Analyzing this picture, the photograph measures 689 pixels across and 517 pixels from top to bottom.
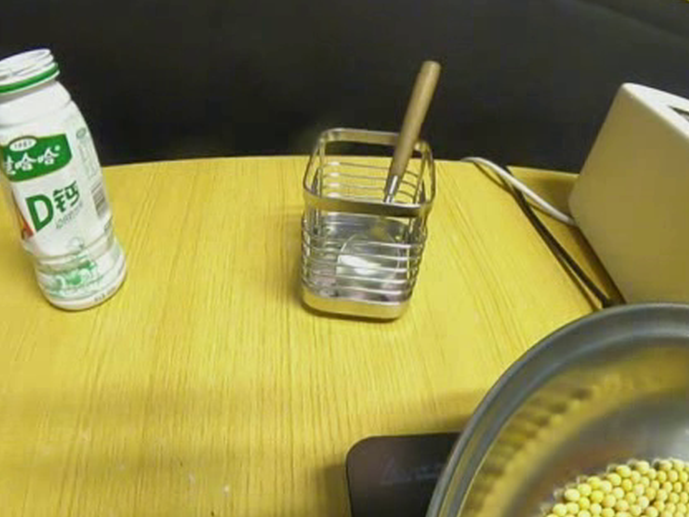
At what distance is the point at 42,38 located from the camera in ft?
1.489

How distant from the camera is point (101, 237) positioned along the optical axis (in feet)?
1.075

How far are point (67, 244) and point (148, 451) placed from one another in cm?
15.8

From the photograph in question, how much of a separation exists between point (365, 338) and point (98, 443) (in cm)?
17.9

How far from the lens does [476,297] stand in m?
0.381

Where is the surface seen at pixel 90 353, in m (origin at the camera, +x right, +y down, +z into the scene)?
(-0.165, 0.062, 0.311)

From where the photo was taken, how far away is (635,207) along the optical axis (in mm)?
375

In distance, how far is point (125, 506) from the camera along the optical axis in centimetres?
22.5

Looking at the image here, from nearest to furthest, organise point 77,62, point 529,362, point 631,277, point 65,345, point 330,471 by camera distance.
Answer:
1. point 529,362
2. point 330,471
3. point 65,345
4. point 631,277
5. point 77,62

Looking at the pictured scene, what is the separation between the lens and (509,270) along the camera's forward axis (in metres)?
0.412

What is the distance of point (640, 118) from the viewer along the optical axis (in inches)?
14.50

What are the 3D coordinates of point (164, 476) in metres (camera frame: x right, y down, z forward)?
(-0.096, 0.125, 0.243)

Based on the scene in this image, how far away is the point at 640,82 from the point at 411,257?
513 mm

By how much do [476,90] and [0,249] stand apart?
53.0cm

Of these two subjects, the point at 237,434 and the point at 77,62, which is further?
the point at 77,62

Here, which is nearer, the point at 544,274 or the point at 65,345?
the point at 65,345

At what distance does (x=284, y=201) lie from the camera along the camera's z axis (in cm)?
47.5

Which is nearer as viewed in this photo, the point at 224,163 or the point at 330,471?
the point at 330,471

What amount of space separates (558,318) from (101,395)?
318 mm

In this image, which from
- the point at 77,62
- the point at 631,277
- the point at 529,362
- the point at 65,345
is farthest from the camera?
the point at 77,62

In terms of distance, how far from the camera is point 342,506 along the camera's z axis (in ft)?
0.775

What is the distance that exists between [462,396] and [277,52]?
17.96 inches

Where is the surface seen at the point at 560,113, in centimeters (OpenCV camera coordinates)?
(26.4, -22.1, 61.3)
